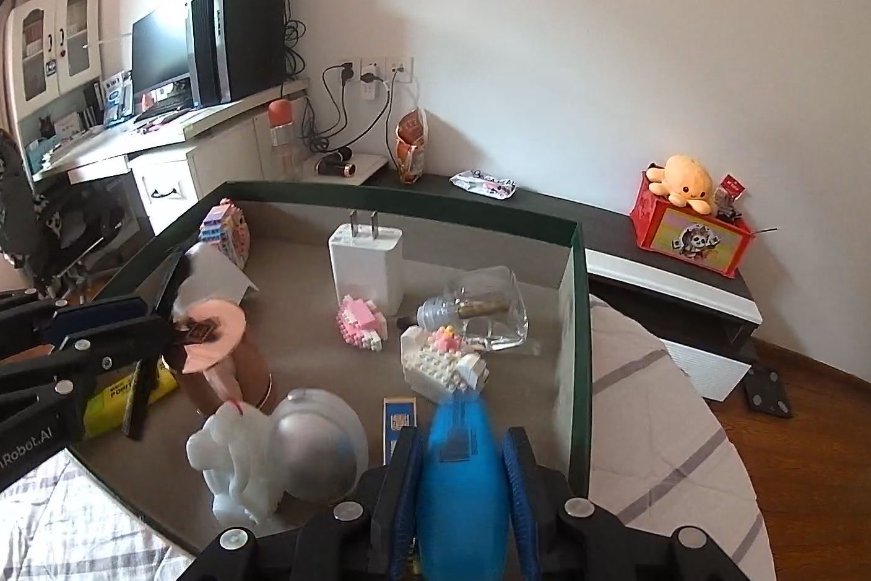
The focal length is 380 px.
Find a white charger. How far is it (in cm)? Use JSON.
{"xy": [365, 253], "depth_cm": 20.2}
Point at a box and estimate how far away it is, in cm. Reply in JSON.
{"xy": [709, 242], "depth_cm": 85.7}
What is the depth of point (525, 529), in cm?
7.7
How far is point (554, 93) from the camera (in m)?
0.889
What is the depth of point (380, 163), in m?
1.113
